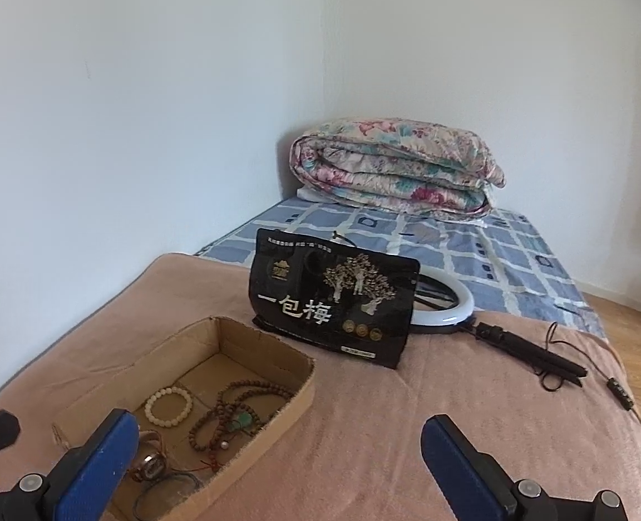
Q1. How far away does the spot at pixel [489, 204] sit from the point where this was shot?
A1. The distance between the lens and the spot at pixel [489, 204] is 106.7 cm.

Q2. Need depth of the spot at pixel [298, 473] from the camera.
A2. Relative to the camera, the spot at pixel [298, 473] sits at a depth of 28.8 cm.

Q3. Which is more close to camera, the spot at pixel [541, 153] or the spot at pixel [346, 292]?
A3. Of the two, the spot at pixel [541, 153] and the spot at pixel [346, 292], the one nearest the camera is the spot at pixel [346, 292].

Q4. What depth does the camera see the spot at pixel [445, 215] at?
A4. Measured from the camera, the spot at pixel [445, 215] is 113.3 cm away.

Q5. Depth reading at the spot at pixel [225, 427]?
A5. Seen from the camera, the spot at pixel [225, 427] lies at a depth of 32.7 cm.

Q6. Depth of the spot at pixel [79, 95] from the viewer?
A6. The range from the camera to the spot at pixel [79, 95] is 41.6 cm.

